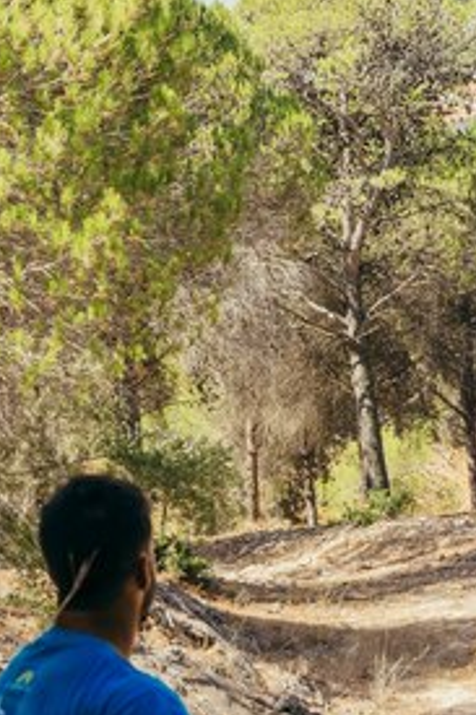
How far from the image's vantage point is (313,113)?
26076 mm

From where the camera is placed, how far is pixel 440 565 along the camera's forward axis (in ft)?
65.8

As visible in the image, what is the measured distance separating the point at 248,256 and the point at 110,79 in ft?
41.3

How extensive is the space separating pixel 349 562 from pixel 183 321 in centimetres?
1065

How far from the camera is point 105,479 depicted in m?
3.24

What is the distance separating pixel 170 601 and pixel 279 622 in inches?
107

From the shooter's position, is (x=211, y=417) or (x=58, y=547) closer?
(x=58, y=547)

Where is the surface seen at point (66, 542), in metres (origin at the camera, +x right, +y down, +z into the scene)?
(-0.39, 0.42, 3.23)

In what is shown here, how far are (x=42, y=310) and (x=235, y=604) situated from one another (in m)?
10.7

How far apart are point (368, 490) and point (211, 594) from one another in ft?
27.8

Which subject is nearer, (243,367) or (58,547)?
(58,547)

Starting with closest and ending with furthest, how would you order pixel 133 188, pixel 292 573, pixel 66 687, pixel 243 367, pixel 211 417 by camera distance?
pixel 66 687 < pixel 133 188 < pixel 292 573 < pixel 243 367 < pixel 211 417

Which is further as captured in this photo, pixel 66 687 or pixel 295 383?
pixel 295 383

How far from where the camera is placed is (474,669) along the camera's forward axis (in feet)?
48.6

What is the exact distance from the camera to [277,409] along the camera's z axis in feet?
96.6

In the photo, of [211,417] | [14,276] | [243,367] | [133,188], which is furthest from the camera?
[211,417]

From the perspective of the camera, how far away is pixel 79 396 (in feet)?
25.9

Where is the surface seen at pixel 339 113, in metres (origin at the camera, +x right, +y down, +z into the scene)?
(1.85, -4.41, 25.87)

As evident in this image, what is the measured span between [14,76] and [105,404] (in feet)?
16.1

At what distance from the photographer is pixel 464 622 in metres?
16.3

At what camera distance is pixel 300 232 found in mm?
22460

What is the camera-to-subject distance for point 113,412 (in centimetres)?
1428

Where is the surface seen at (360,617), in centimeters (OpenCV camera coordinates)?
(154, 328, 1753)
